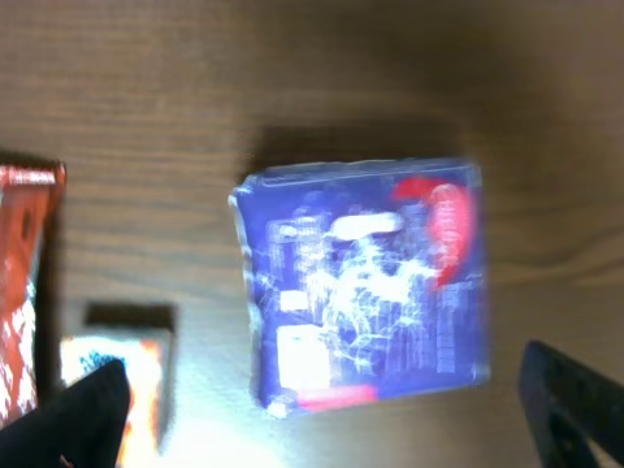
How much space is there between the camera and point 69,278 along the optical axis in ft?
0.818

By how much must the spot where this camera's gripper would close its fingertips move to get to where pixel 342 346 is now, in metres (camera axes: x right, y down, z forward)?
(0.015, 0.020, 0.110)

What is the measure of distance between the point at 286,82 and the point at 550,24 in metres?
0.173

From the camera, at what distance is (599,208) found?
0.283 m

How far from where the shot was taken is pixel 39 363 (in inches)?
9.85

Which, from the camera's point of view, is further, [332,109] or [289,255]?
[332,109]

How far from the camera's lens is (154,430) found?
241mm

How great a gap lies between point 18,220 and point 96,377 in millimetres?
184

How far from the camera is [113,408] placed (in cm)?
9.2

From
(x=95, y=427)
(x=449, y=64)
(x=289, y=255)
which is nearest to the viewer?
(x=95, y=427)

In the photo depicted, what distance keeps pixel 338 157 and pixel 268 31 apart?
0.084 m

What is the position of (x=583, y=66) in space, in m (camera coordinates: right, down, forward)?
(0.176, -0.109, 0.271)

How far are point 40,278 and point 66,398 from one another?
0.206 m

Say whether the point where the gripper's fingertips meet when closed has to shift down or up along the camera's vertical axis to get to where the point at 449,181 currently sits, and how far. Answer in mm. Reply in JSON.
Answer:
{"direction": "up", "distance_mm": 61}

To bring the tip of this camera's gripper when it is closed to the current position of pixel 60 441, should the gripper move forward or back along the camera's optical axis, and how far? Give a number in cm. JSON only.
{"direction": "back", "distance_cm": 2.1}

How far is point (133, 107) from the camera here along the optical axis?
9.61 inches

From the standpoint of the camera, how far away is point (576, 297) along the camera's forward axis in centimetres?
28.7

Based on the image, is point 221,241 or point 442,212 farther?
point 221,241

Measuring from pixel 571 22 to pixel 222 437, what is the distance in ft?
1.134

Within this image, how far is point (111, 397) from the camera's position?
9.2 cm

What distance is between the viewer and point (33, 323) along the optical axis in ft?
0.756

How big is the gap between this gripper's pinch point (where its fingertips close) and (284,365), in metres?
0.111

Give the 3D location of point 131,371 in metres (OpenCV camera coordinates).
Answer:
(-0.099, 0.075, 0.231)

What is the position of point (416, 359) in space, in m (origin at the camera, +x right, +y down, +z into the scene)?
(0.053, 0.063, 0.211)

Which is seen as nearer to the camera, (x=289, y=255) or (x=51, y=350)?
(x=289, y=255)

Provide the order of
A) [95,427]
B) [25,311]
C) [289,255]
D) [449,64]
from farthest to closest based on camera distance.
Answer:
1. [449,64]
2. [25,311]
3. [289,255]
4. [95,427]

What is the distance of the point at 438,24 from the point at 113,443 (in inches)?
10.73
